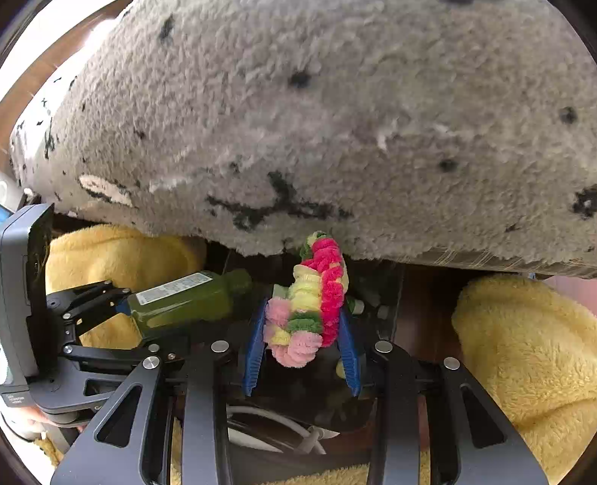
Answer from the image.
At what distance from the camera does point (303, 85) appear? Tell me briefly. Answer: 0.066 metres, roughly.
At what distance from the camera does point (363, 207) appear? Tell me briefly. Answer: I'd estimate 0.118 metres.
Estimate depth: point (131, 375). Tell me briefly. Answer: 0.051 metres, roughly.
Which of point (171, 299) and point (357, 128) is at the front, depth-wise? Tell me briefly. Answer: I'd say point (357, 128).
How far is point (394, 263) from me, looking through this camera? Tell me briefly. Answer: Close to 0.217 metres.
what is distance of point (271, 94) to the camera
Tell me briefly. Answer: 0.072 metres, roughly.
